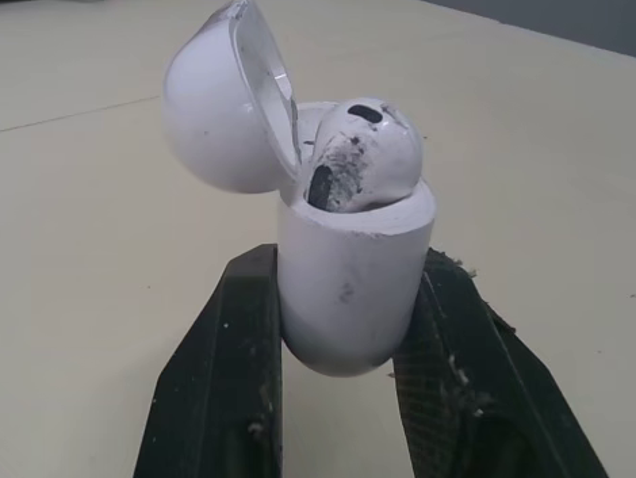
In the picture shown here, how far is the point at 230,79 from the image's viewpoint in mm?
64

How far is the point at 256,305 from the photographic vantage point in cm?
7.0

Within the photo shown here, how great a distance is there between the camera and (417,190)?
71mm

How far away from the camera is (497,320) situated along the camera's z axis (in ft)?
0.23

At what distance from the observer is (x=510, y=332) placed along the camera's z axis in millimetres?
69

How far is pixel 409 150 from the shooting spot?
0.223ft

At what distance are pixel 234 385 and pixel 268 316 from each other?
1.0cm

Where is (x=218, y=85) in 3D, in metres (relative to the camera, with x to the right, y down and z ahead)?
(-0.012, -0.019, 0.064)

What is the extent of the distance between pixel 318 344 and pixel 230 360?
0.01 metres

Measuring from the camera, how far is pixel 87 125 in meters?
0.27

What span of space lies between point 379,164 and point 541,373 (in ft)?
0.10

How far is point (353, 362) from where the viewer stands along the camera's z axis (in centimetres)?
7.5

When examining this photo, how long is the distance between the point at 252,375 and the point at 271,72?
42mm

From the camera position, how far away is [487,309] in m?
0.07

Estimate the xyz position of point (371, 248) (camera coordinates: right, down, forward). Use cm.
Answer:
(0.6, 0.1, 6.5)

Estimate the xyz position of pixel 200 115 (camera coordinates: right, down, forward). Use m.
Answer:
(-0.015, -0.015, 0.065)

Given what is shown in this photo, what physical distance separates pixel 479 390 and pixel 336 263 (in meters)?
0.02
